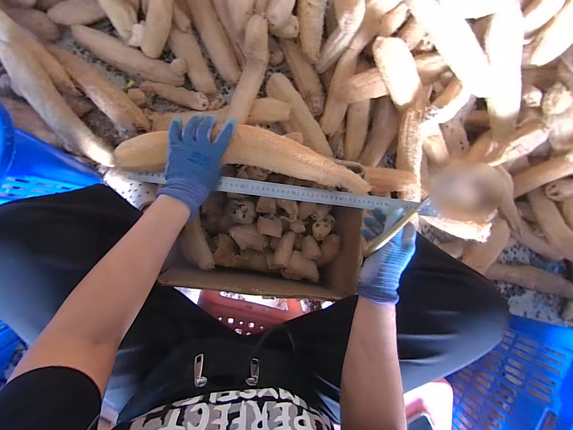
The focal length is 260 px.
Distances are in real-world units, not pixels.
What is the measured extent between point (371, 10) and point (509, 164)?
24.96 inches

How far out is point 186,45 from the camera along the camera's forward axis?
0.749 metres

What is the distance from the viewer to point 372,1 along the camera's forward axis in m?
0.671

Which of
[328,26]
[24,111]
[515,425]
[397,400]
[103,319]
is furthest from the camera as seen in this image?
[328,26]

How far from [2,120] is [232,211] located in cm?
38.1

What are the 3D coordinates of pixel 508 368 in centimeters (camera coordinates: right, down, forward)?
(57.6, 39.7, 67.1)

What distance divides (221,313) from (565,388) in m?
0.723

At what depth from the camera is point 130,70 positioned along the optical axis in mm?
733

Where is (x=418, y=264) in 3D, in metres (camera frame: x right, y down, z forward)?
(0.217, 0.081, 0.426)

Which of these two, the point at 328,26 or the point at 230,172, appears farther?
the point at 328,26

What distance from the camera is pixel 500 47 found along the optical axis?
0.664m

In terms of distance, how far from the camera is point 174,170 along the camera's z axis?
410mm

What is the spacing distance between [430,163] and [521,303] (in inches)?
27.03

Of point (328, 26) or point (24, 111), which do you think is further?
point (328, 26)

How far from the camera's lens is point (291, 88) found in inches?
28.74

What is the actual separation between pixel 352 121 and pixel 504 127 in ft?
1.388

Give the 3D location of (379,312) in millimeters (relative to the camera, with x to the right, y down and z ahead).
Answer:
(132, 138, 367)

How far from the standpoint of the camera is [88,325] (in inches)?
11.42

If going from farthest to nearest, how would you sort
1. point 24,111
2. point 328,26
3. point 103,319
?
point 328,26, point 24,111, point 103,319

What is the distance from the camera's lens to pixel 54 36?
717 millimetres

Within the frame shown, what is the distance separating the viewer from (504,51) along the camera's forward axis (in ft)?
2.189

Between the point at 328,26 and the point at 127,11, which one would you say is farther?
the point at 328,26

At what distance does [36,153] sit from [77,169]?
0.472 feet
